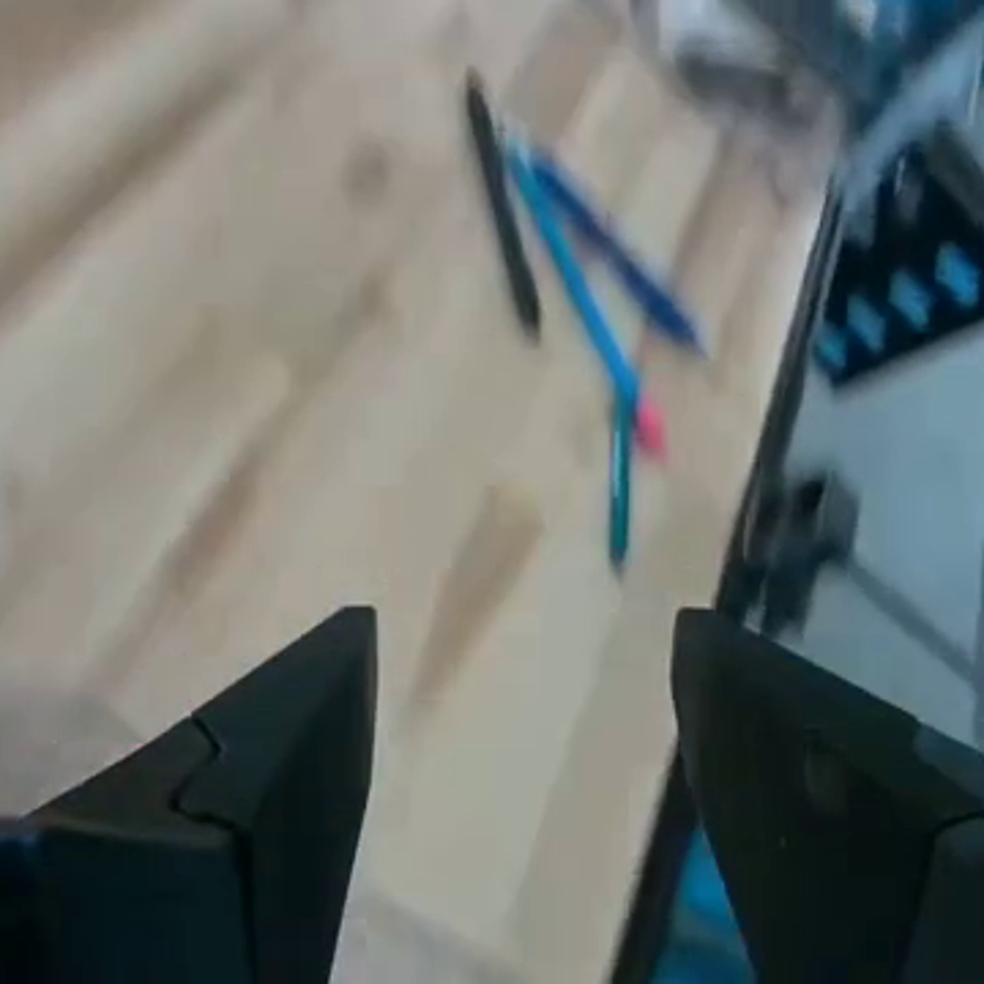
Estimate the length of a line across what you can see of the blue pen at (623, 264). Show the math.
True span ≈ 13.5 cm
Opposite edges: (534, 160), (697, 350)
Span in the image = sqrt((697 - 534)^2 + (350 - 160)^2) = 250 px
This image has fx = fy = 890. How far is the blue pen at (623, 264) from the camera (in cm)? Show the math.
Depth = focal length * true span / span in the image = 890 * 13.5 / 250 = 48.1 cm
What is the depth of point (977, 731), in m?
2.012
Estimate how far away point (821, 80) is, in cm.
66.3
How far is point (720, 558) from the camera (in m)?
0.448
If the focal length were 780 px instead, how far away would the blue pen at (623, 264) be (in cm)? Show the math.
Depth = focal length * true span / span in the image = 780 * 13.5 / 250 = 42.1 cm
